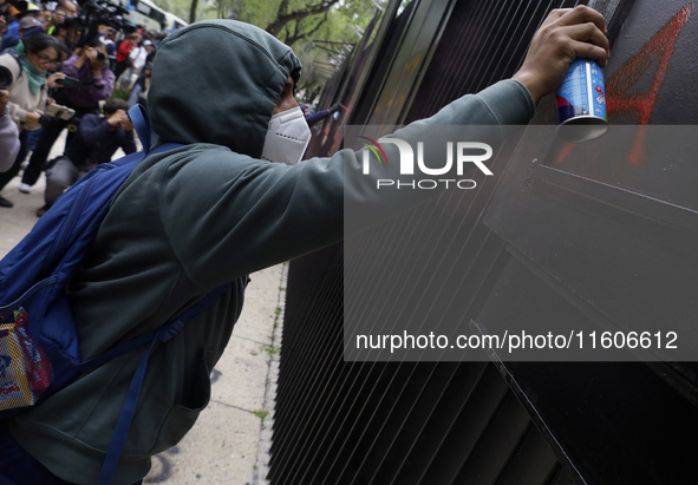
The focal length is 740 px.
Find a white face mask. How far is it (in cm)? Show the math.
Location: (287, 137)
Edge pixels: (278, 162), (299, 107)
Span in the image = sqrt((299 - 278)^2 + (162 - 107)^2) = 59 px
Physical span ≈ 11.3 cm
Distance = focal length * physical span / span in the image = 740 * 11.3 / 59 = 141.7 cm
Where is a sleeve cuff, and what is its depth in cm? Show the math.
Location: (509, 103)
Edge pixels: (483, 90), (533, 115)
Span in the image = sqrt((533 - 483)^2 + (115 - 90)^2) = 56 px
Physical span ≈ 8.0 cm
Distance = focal length * physical span / span in the image = 740 * 8.0 / 56 = 105.7 cm
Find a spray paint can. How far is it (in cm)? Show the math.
Location: (581, 103)
Edge pixels: (579, 142), (585, 59)
Span in the image = sqrt((585 - 579)^2 + (142 - 59)^2) = 83 px
Physical span ≈ 11.5 cm
Distance = focal length * physical span / span in the image = 740 * 11.5 / 83 = 102.5 cm
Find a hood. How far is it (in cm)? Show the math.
Location: (219, 85)
Edge pixels: (149, 113), (294, 54)
Span in the image = sqrt((294 - 149)^2 + (113 - 54)^2) = 157 px
Physical span ≈ 26.1 cm
Distance = focal length * physical span / span in the image = 740 * 26.1 / 157 = 123.0 cm
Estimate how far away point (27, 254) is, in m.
1.230
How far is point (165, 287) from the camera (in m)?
1.155
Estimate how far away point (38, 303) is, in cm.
122.0
